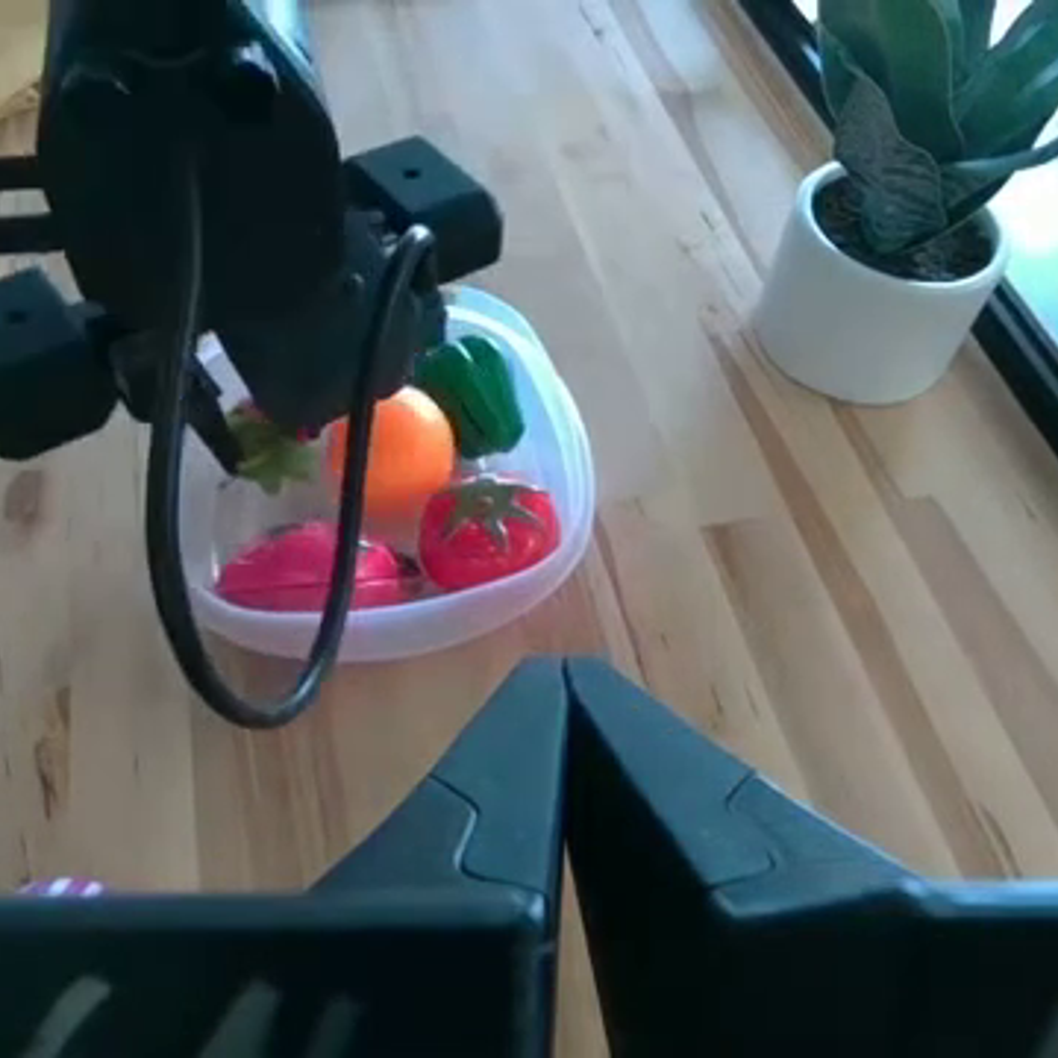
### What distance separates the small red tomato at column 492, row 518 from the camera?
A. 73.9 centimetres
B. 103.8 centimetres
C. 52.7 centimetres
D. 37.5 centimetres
D

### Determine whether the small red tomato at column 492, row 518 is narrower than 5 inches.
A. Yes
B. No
A

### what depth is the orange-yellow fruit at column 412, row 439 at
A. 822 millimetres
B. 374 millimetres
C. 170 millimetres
B

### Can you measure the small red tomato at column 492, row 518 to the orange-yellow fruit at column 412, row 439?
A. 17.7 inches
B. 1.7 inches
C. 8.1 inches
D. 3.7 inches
B

